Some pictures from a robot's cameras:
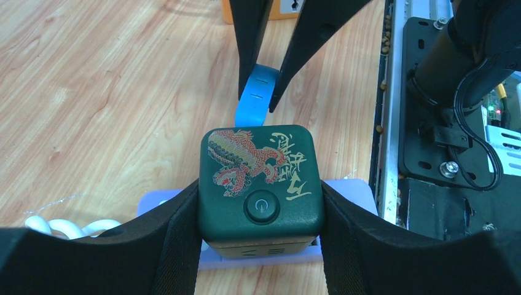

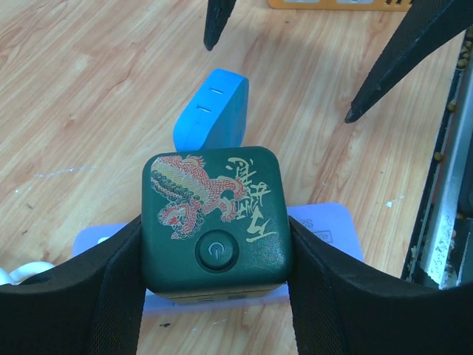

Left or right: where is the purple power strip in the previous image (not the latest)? right
